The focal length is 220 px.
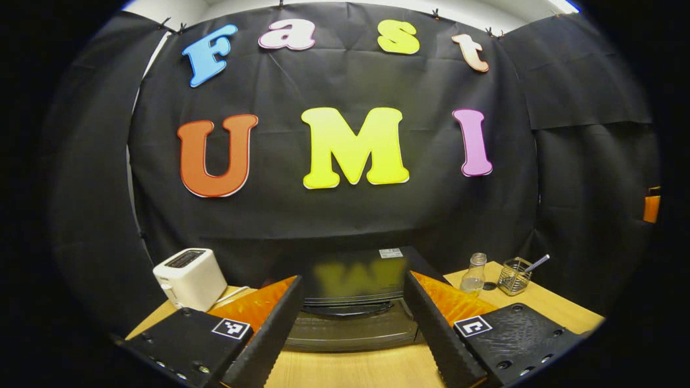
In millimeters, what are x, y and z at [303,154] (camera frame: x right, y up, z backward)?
(-127, 136, -616)

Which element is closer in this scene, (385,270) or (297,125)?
(385,270)

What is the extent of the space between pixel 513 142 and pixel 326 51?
0.864 m

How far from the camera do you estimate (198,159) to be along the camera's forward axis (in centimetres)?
55.8

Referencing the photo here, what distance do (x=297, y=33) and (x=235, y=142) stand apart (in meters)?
0.569

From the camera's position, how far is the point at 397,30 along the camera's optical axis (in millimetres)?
635

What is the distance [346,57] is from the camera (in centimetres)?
63.1

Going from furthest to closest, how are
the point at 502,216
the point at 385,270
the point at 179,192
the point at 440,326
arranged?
the point at 502,216, the point at 179,192, the point at 385,270, the point at 440,326

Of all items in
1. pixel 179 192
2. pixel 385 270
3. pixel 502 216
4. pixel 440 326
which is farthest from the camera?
pixel 502 216

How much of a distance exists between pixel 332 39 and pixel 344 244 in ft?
2.819

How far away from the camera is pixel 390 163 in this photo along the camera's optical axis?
64.6cm

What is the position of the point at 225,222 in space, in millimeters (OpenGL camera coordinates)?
(-371, -103, -577)

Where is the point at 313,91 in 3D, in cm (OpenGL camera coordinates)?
(-11.2, 39.0, -62.7)

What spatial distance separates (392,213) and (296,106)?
0.496m

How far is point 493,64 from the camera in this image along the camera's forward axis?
0.618 metres

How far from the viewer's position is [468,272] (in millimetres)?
368

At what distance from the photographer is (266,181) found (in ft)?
1.968

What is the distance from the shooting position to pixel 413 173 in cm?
64.6

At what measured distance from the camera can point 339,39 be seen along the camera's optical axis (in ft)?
2.032

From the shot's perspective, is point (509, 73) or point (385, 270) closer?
point (385, 270)

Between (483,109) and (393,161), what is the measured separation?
47.5 cm

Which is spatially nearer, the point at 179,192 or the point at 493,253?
the point at 179,192

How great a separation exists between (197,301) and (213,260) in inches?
6.53
